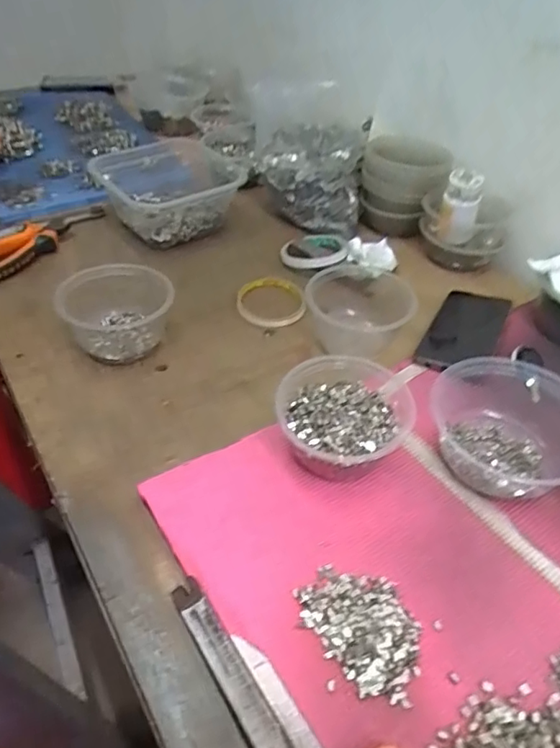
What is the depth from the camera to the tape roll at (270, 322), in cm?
67.1
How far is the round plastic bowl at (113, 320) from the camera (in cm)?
59.5
